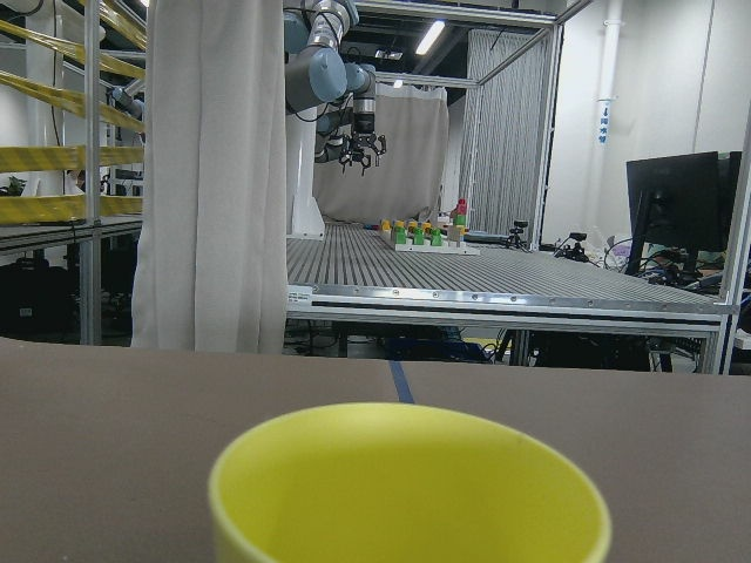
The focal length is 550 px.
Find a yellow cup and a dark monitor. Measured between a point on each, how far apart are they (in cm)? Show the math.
Yellow cup: pixel (360, 481), depth ~ 14.1 cm
Dark monitor: pixel (689, 225), depth ~ 184.8 cm
Offset in the image plane ~ 109.5 cm
Depth offset = 184.8 - 14.1 = 170.7 cm
Total distance = sqrt(offset in the image plane**2 + depth offset**2) = sqrt(109.5**2 + 170.7**2) = 202.8 cm
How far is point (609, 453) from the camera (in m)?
0.33
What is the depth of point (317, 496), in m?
0.13
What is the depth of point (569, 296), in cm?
112.8
